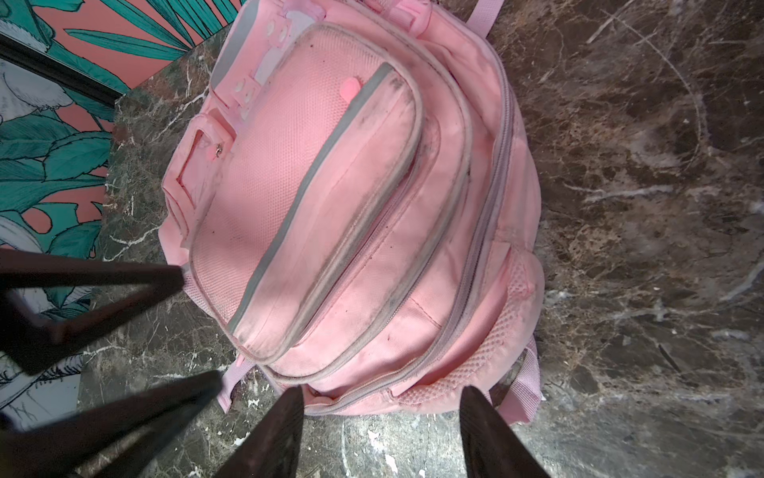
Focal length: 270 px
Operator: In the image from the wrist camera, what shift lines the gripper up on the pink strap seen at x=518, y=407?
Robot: 10.2 cm right, 9.4 cm down
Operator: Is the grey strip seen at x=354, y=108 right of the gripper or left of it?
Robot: Left
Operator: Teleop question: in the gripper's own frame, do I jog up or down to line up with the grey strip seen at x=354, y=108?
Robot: Up
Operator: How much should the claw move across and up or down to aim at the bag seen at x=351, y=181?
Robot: 1.4 cm left, 4.8 cm up
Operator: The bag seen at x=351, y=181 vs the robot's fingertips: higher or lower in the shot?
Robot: Higher
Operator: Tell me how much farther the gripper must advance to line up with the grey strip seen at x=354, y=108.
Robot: 12.2 cm
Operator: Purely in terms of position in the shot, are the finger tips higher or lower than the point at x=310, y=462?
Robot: Higher
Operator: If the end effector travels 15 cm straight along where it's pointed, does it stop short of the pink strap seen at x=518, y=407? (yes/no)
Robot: No
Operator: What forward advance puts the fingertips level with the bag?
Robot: 9.8 cm
